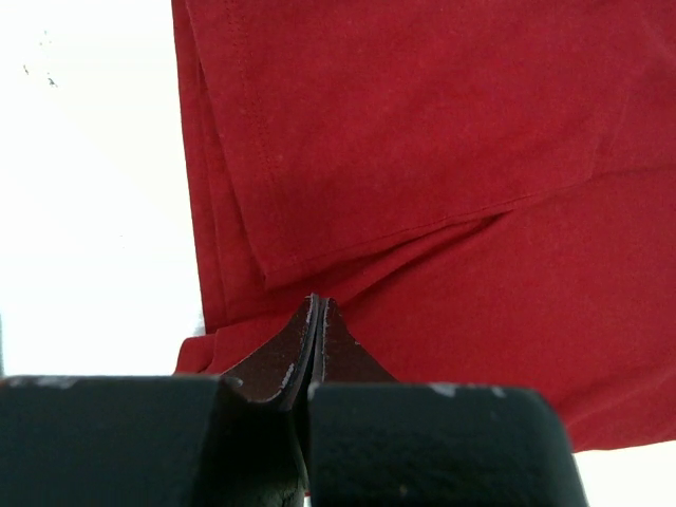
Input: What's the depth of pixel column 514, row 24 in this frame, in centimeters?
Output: 23.7 cm.
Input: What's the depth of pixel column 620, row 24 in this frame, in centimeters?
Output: 25.1 cm.
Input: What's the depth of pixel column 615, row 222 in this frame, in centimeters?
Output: 26.6 cm.
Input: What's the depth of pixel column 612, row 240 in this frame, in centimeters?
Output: 26.7 cm.
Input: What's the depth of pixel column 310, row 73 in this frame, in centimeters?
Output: 21.3 cm.
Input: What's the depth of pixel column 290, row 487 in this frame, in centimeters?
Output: 7.2 cm.
